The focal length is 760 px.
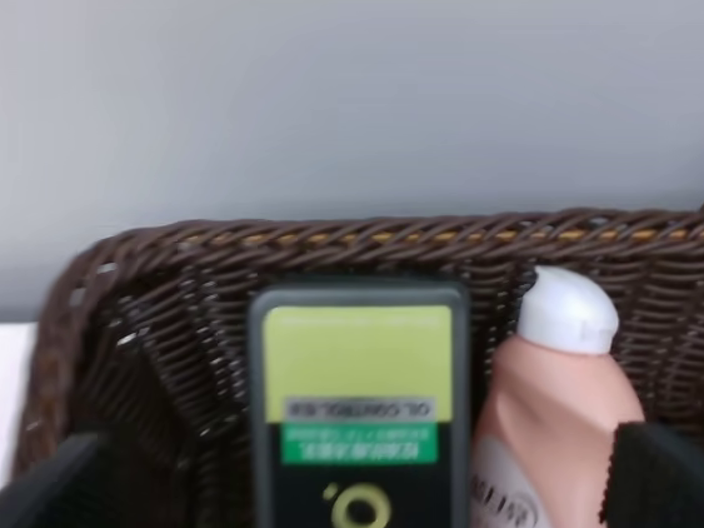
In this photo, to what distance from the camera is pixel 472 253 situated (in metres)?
0.241

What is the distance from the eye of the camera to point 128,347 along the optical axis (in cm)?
24.6

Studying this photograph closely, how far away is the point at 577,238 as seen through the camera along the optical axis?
0.245 m

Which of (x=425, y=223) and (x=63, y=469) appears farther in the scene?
(x=425, y=223)

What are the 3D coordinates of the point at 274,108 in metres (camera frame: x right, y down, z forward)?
(-0.026, -0.053, 0.257)

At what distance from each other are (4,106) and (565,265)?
0.655ft

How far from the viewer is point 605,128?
26.7cm

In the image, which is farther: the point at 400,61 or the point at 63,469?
the point at 400,61

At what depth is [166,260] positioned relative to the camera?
0.236m

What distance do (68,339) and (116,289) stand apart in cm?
2.1

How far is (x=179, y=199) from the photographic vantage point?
0.294m

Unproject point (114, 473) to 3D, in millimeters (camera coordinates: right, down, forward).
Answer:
(-37, 33, 119)

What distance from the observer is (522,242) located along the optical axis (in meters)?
0.242

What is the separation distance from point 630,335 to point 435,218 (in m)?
0.089

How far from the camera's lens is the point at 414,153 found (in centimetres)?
27.3

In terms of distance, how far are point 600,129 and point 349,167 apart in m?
0.089

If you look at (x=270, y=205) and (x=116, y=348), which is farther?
(x=270, y=205)
